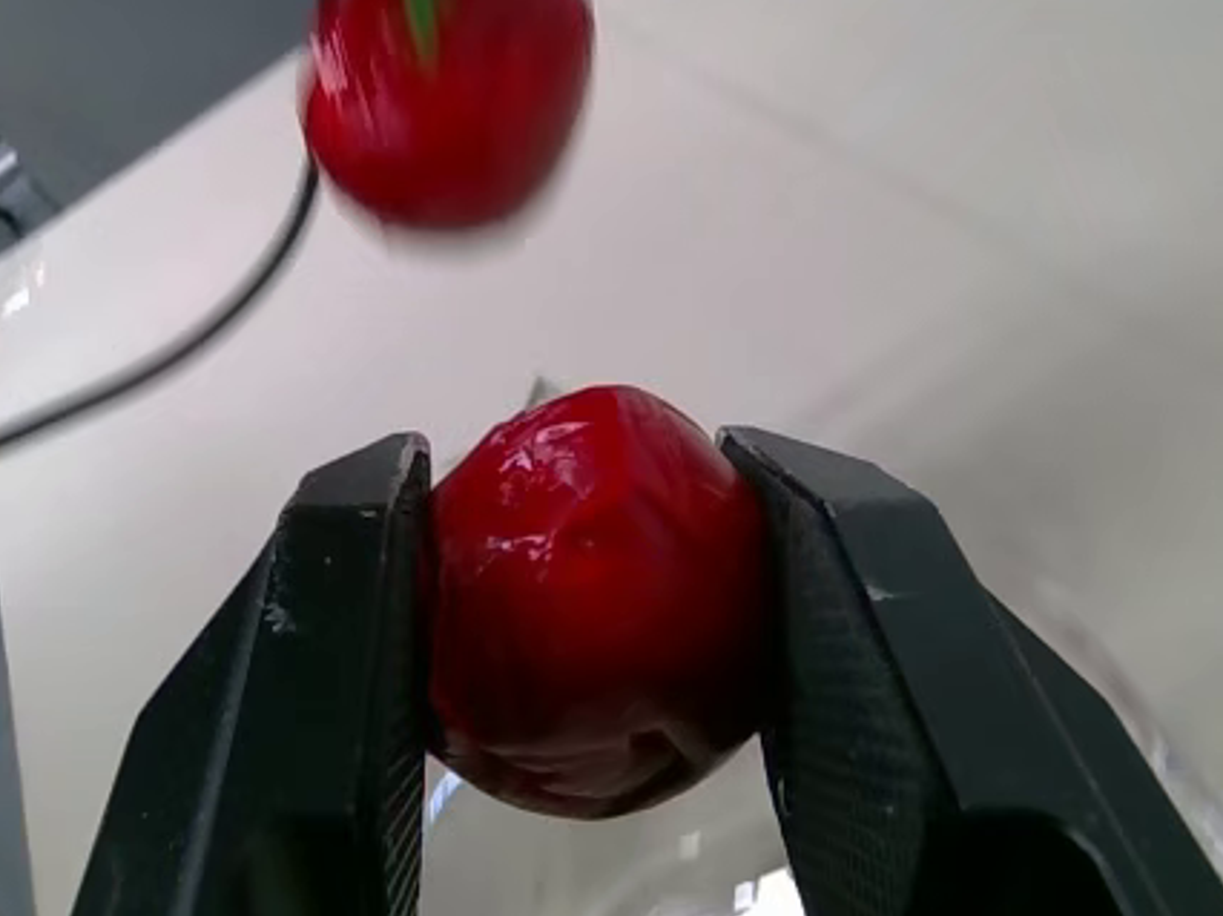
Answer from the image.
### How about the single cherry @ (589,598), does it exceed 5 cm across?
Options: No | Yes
No

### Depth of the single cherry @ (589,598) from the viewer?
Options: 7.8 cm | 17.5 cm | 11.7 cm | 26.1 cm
7.8 cm

